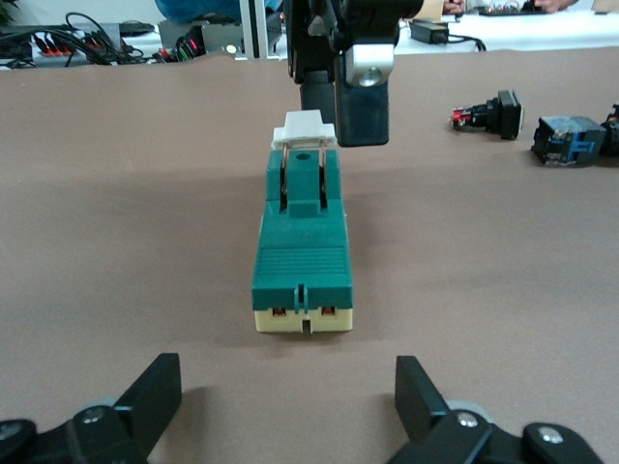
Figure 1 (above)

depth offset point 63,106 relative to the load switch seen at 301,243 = 297 millimetres.
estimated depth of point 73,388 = 153 millimetres.
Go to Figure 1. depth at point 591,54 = 660 millimetres.
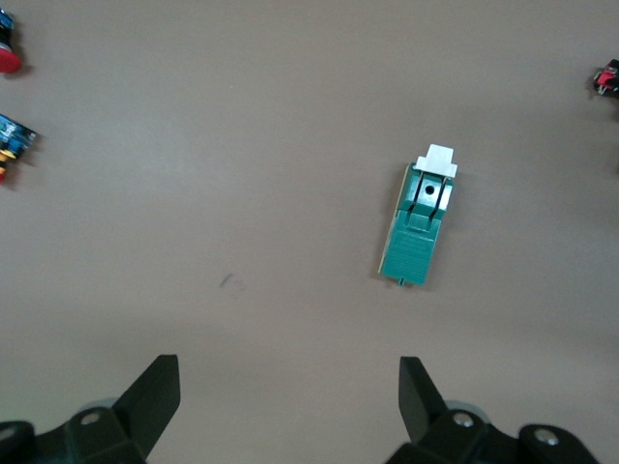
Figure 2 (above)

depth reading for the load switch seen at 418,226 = 369 millimetres.
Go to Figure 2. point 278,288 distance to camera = 408 millimetres.
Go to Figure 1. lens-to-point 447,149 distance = 340 millimetres.
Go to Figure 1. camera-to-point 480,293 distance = 192 millimetres.
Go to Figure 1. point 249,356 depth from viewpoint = 164 millimetres.
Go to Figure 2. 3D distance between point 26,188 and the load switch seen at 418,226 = 445 millimetres.
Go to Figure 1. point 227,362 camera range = 162 millimetres.
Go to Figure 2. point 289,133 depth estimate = 419 millimetres.
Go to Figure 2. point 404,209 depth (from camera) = 370 millimetres.
